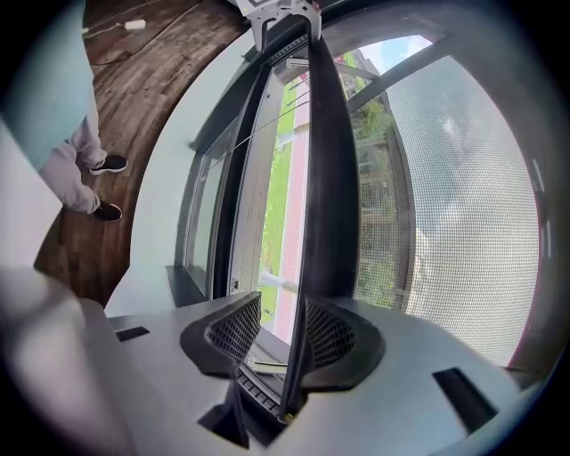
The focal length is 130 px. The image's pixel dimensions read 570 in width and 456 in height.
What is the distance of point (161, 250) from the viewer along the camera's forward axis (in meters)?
0.681

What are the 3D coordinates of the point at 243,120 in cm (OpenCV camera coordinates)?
(-8.9, -23.2, 24.6)

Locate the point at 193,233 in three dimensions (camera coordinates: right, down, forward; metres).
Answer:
(-0.593, 0.052, 0.786)

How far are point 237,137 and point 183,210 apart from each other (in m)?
0.816

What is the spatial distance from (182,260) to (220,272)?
0.829 metres

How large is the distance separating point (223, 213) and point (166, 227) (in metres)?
0.817

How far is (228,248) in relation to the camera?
0.715ft

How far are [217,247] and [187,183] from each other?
88.1cm

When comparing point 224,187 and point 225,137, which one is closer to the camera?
point 224,187

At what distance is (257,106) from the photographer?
0.252m

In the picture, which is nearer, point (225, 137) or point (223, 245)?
point (223, 245)

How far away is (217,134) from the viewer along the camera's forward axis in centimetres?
67.3

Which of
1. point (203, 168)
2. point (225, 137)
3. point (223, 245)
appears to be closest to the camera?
point (223, 245)

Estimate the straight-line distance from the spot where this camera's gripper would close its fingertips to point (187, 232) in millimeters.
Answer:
958

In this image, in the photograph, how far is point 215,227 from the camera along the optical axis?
0.736 ft

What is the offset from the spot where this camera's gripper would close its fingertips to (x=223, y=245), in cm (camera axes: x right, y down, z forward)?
(-9.6, -1.9, 11.2)

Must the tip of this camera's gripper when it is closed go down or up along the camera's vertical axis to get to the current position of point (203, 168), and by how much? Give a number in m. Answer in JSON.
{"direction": "up", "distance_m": 0.472}

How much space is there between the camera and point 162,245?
687 millimetres

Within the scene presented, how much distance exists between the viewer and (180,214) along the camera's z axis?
78.0 cm

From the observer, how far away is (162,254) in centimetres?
68.3

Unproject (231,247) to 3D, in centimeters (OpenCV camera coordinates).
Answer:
(-9.0, 3.6, 21.8)

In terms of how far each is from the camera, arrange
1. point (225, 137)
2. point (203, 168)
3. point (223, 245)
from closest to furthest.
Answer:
point (223, 245) < point (225, 137) < point (203, 168)

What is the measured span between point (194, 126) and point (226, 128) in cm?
45.1

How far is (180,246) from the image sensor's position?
0.777 meters

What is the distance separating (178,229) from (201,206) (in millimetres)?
239
